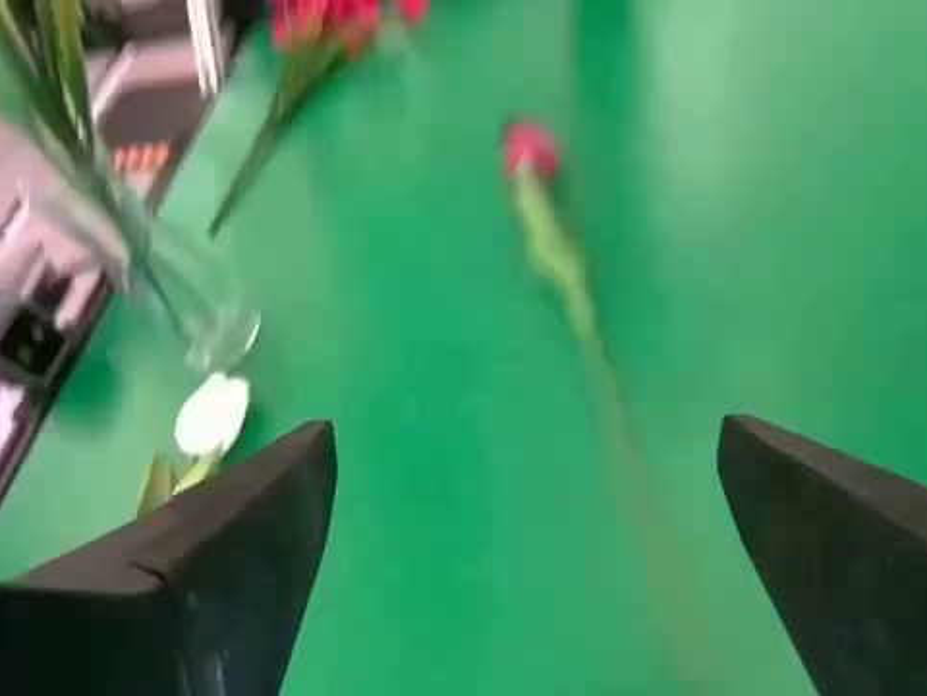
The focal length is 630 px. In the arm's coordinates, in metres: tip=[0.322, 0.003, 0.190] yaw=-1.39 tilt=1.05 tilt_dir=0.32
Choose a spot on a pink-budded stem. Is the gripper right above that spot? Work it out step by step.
Pink-budded stem: at (530, 151)
Spot straight below the gripper: (596, 675)
Offset right in the image ≈ -0.002 m
Offset up in the image ≈ 0.286 m
Image right, in the arm's axes = (cos(yaw), sin(yaw)) = (cos(-1.39), sin(-1.39)) = (0.180, -0.984)
Image up, in the arm's axes = (-sin(yaw), cos(yaw)) = (0.984, 0.180)
Move = offset right * image right + offset up * image up = -0.002 * (0.180, -0.984) + 0.286 * (0.984, 0.180) = (0.281, 0.053) m
Goal = tip + move = (0.322, 0.003) + (0.281, 0.053) = (0.603, 0.056) m
Distance to move = sqrt(0.281^2 + 0.053^2) = 0.286 m
Lined up (within 0.02 m)? 0.286 >= 0.02, so no
